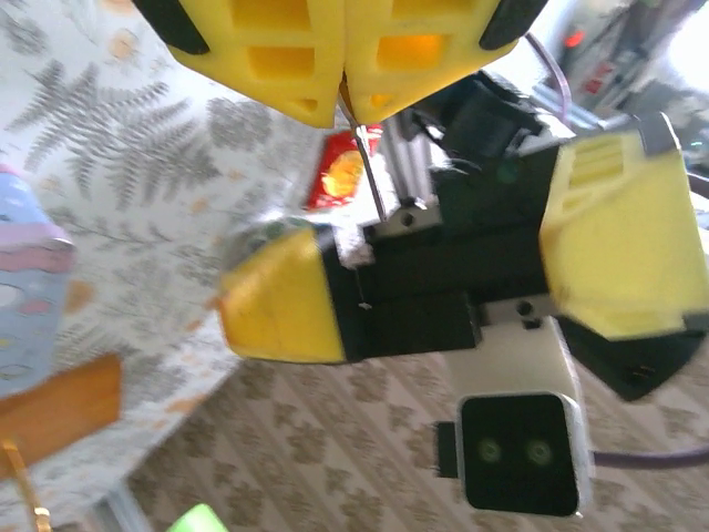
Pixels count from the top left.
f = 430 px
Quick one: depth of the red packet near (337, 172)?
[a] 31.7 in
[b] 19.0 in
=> b
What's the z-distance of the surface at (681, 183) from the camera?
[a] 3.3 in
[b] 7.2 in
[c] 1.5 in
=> a
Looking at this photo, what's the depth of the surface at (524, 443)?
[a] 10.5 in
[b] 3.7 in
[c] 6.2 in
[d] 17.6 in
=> c
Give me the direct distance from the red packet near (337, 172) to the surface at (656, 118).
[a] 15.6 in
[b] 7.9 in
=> a
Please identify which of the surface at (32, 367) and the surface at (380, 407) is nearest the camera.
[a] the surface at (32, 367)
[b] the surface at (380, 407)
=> a
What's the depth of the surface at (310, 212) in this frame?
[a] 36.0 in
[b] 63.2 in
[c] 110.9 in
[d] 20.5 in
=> d
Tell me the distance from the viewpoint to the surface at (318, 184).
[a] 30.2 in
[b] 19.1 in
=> b
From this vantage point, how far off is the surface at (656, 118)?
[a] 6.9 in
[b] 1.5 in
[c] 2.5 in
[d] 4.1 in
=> d
